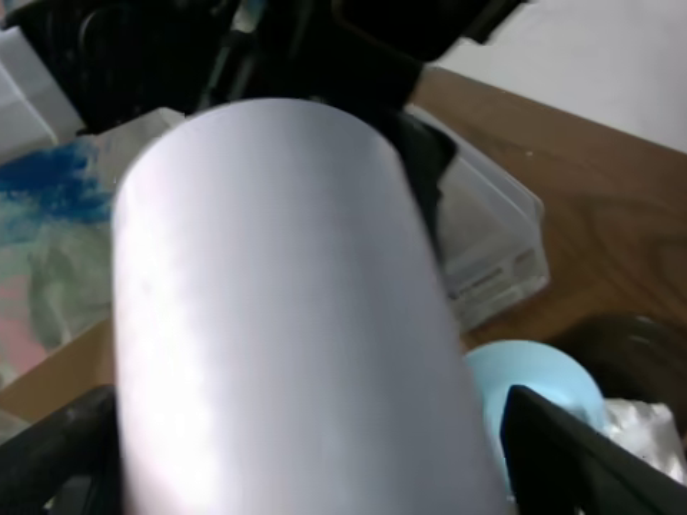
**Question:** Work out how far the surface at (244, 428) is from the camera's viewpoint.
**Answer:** Looks like 2.4 in.

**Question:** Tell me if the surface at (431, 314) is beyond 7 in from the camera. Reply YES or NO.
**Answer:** NO

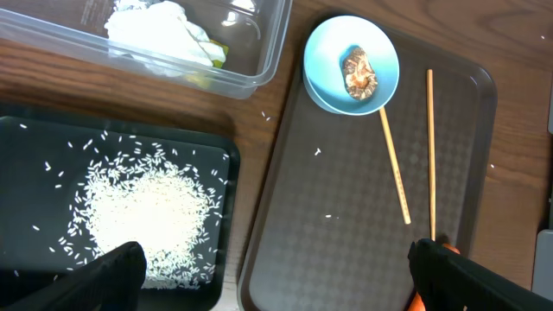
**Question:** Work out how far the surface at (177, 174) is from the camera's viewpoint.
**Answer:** Looks like 12.7 in.

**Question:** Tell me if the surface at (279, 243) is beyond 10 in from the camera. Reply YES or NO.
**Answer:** YES

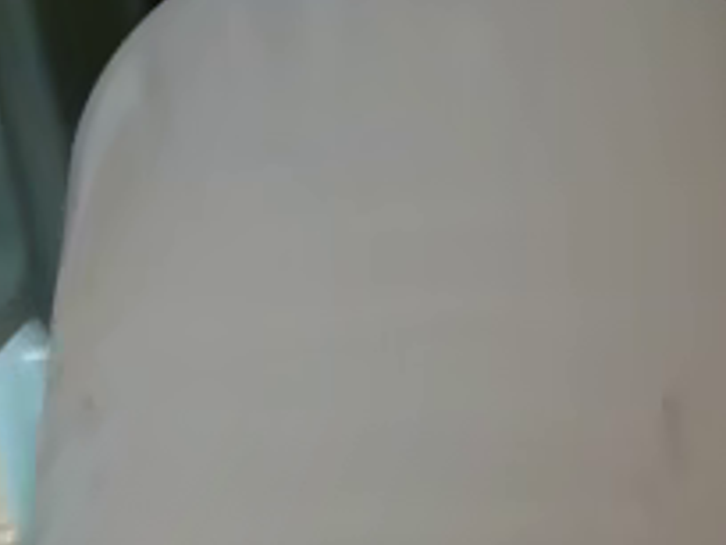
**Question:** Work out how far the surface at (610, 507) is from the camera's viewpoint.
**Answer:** Looks like 2.8 in.

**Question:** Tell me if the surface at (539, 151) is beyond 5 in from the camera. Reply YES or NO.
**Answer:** NO

